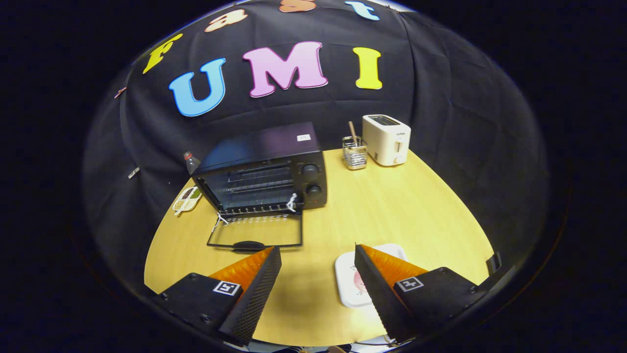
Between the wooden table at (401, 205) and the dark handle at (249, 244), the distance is 42.3 cm.
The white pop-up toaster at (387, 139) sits 47.9 cm from the camera.
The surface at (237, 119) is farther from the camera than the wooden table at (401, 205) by 21.4 cm.
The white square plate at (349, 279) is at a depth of 26.0 cm.
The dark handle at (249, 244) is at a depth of 32.7 cm.
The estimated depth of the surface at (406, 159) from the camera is 58.0 cm.
